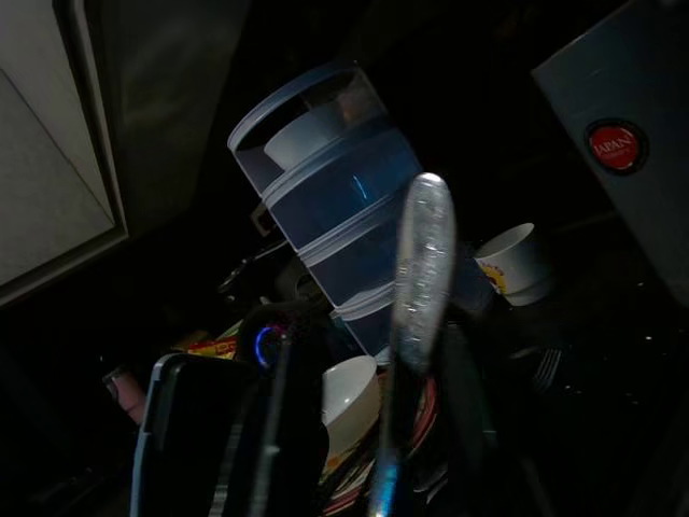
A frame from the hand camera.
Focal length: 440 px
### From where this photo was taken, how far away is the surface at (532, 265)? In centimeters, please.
52.8

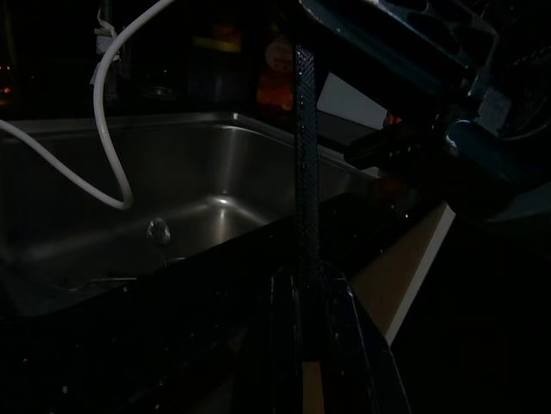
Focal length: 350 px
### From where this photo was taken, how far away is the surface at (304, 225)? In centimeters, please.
9.4

